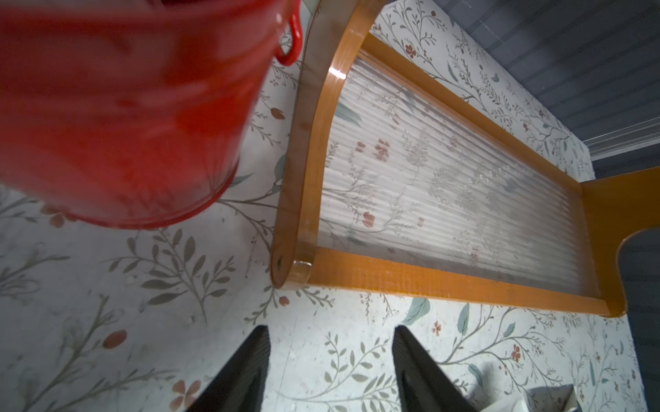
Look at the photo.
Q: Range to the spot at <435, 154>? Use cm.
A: 23.5 centimetres
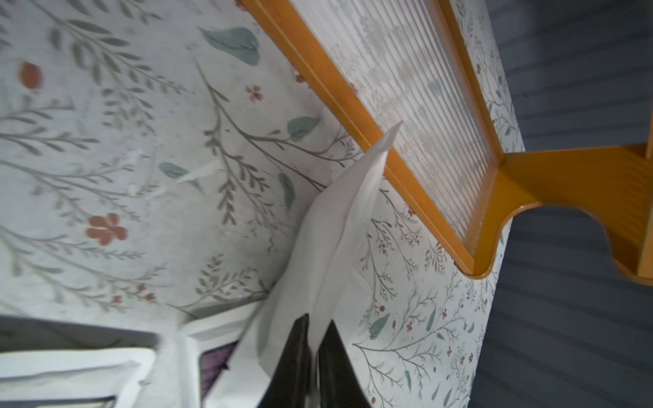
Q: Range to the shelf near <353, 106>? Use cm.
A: 17.5 centimetres
